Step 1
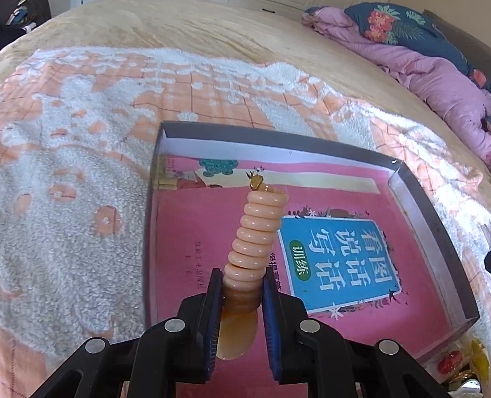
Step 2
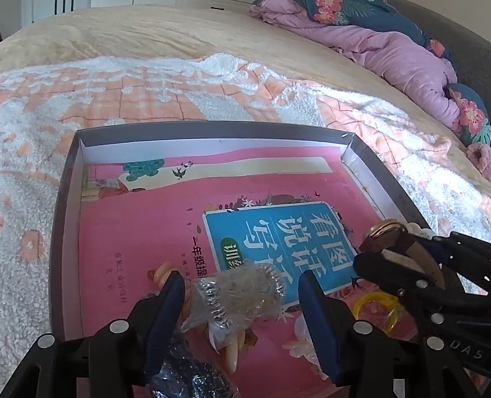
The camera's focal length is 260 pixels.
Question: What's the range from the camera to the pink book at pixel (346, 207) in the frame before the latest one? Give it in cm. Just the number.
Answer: 25.6

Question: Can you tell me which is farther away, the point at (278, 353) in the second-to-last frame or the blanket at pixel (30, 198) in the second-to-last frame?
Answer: blanket at pixel (30, 198) in the second-to-last frame

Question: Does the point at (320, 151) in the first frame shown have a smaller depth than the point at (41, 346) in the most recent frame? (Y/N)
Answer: N

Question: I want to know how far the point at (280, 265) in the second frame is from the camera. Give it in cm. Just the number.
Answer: 18.0

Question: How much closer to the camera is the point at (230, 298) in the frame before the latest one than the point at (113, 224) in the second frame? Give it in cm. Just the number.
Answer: 6.6

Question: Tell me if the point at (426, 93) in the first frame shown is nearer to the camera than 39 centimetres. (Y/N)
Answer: N

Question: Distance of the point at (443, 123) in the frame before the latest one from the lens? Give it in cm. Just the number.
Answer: 82.1

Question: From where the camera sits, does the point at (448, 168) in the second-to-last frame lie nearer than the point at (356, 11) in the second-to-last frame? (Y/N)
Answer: Y

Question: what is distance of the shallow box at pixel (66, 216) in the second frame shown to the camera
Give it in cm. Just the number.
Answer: 13.9

